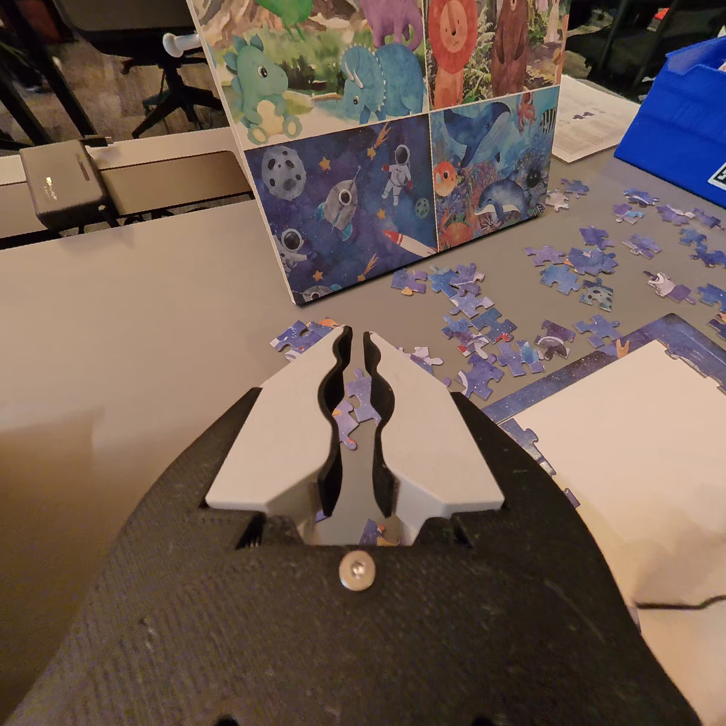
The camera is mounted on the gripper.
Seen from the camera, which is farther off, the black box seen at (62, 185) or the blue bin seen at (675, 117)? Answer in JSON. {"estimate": "blue bin"}
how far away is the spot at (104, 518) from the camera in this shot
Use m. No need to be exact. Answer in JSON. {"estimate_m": 0.17}
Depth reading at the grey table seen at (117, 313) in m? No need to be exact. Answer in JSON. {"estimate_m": 0.25}
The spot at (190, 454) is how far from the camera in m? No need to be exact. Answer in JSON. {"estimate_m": 0.07}
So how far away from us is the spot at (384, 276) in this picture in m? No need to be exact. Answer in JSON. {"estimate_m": 0.29}
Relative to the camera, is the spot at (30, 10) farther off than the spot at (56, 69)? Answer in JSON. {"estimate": true}
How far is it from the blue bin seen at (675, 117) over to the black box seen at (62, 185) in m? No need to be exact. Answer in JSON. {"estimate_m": 0.68}
